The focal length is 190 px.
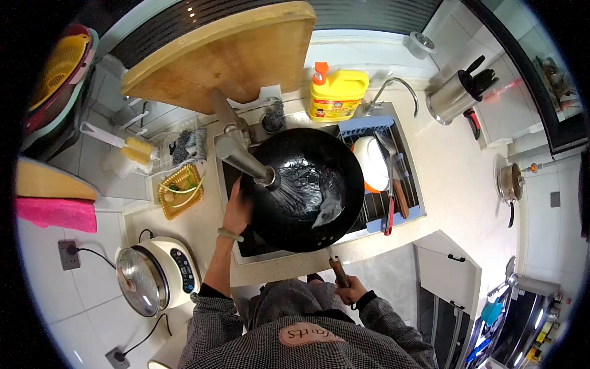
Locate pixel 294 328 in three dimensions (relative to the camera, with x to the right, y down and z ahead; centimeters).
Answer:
(-2.1, 24.9, 28.8)

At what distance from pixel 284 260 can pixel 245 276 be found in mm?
143

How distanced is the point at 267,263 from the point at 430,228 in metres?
0.585

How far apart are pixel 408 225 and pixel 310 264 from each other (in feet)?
1.172

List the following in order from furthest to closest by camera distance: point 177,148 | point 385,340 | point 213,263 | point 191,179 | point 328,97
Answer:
point 191,179
point 177,148
point 328,97
point 213,263
point 385,340

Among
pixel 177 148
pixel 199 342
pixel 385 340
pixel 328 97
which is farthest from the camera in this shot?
pixel 177 148

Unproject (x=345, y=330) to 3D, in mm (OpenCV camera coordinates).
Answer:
(81, 276, 306)

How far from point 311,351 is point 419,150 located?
27.31 inches

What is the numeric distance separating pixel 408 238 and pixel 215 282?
60.8 centimetres

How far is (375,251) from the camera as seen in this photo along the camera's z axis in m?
0.576

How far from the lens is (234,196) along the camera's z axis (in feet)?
1.393

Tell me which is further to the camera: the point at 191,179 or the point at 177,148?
the point at 191,179

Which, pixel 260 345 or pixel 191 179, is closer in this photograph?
pixel 260 345

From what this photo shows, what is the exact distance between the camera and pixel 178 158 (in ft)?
1.655

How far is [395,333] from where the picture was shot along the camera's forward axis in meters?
0.336

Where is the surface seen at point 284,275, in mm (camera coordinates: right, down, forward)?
(-64, 255, 555)

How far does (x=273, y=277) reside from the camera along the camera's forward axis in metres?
0.555

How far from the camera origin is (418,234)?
1.906 ft

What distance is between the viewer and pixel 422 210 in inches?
22.87

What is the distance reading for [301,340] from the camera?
0.238m

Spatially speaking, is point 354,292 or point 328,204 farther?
point 328,204

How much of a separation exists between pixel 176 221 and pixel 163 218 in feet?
0.220

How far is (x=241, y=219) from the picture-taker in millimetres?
426
